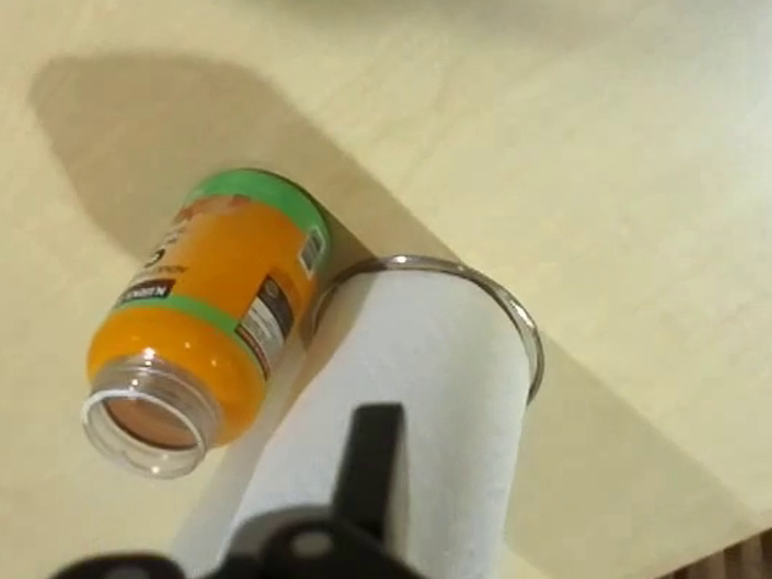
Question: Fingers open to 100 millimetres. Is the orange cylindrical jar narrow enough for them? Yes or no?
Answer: yes

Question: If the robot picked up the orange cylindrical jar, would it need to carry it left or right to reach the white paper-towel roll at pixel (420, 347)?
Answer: right

